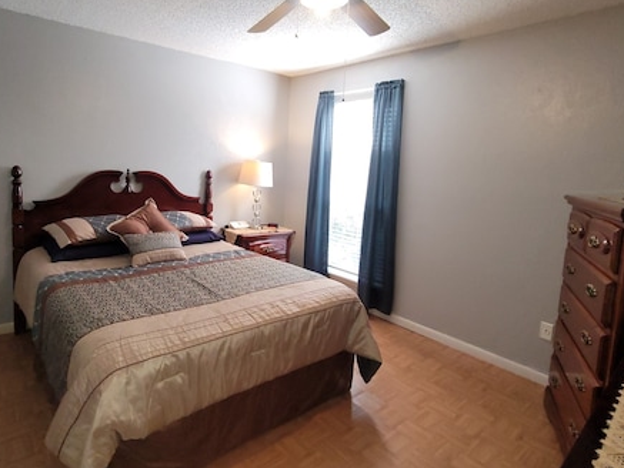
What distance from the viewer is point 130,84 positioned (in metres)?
3.08

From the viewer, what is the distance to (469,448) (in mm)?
2153

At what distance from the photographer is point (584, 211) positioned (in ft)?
6.41

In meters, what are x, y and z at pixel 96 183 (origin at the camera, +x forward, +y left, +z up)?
(3.00, 1.86, 0.44)

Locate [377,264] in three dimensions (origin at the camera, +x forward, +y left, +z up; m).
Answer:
(3.61, -0.59, -0.27)

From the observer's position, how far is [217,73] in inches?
144

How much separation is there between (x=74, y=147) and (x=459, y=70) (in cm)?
319

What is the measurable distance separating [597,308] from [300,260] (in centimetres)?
316

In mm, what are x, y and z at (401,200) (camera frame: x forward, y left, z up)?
(3439, -787, 319)

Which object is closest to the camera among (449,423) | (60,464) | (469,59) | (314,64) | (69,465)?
(69,465)

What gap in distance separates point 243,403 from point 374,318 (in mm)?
2012

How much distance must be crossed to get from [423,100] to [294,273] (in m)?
1.87

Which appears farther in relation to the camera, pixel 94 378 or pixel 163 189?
pixel 163 189

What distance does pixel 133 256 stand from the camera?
2.65m

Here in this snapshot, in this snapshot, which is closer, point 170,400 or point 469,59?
point 170,400

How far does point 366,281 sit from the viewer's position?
3672 mm

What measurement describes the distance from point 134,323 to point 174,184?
83.9 inches

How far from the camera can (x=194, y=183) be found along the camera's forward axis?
3.72 metres

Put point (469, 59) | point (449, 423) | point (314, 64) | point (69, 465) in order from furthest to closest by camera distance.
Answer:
point (314, 64) → point (469, 59) → point (449, 423) → point (69, 465)

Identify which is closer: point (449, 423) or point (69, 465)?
point (69, 465)

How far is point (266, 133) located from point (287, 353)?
288 cm

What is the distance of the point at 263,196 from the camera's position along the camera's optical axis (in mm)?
4394

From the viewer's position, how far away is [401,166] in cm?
340
